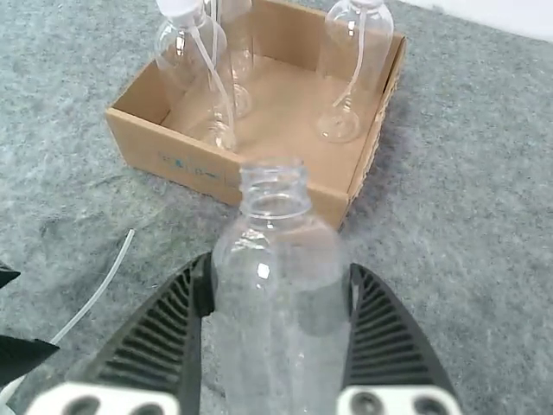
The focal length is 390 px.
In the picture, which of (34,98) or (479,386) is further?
(34,98)

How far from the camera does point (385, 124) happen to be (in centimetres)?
31.0

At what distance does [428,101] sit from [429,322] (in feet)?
0.615

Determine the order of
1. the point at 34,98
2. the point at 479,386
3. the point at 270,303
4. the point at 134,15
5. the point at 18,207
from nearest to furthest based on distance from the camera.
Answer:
the point at 270,303
the point at 479,386
the point at 18,207
the point at 34,98
the point at 134,15

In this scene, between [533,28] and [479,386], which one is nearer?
[479,386]

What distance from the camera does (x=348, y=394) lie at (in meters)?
0.076

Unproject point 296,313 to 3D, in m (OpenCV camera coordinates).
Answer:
(0.004, 0.033, 0.121)

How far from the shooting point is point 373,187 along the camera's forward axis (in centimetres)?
27.7

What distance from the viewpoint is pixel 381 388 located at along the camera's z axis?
8.1 centimetres

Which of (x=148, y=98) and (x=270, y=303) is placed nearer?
(x=270, y=303)

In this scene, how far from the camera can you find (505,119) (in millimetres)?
318

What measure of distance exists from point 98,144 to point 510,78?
34.8 cm

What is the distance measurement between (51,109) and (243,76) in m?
0.150

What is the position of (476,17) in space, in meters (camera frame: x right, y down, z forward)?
(0.192, -0.191, 0.390)

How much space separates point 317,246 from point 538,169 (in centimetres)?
24.8

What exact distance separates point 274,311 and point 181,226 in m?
0.148

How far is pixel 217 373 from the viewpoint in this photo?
0.685 feet

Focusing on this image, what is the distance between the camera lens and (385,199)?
27.2 cm

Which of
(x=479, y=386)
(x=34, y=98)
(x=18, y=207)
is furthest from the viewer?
(x=34, y=98)

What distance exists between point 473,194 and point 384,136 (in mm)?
77

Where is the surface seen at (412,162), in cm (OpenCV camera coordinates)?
(9.5, -3.5, 29.1)

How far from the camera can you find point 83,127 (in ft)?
0.962

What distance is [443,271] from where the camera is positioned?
9.65 inches
